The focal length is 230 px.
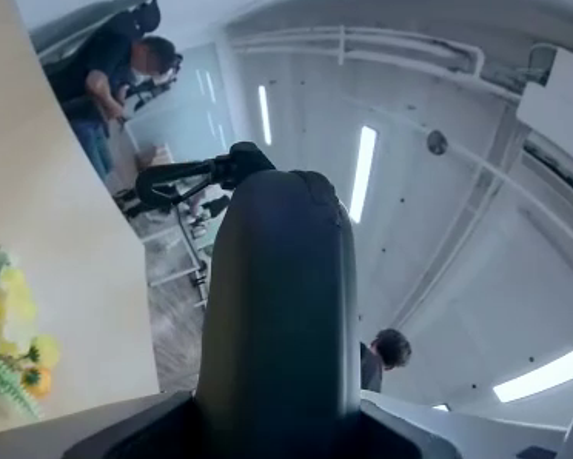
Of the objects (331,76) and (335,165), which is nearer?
(331,76)

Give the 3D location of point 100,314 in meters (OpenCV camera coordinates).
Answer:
(-0.387, 0.164, 0.375)

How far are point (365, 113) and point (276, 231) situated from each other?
3.90 meters

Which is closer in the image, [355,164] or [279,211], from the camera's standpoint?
[279,211]

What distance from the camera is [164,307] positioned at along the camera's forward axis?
8.890 feet

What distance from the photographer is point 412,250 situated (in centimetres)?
318.7

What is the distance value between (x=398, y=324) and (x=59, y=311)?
14.429 feet

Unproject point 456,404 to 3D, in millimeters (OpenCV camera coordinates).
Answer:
(2419, 2215, 2276)

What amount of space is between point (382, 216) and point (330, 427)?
12.744ft

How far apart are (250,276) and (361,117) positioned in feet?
13.17

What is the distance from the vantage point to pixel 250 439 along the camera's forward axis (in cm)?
6.2

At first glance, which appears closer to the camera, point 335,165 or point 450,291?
point 450,291

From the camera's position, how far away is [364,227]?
4.14 meters

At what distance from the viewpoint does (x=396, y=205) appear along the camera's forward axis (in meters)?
3.31

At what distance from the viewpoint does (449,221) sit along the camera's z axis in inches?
99.61

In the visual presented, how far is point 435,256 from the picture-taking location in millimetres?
2816

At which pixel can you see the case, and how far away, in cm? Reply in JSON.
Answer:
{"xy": [281, 336], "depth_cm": 7.7}

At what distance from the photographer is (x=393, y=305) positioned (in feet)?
12.26
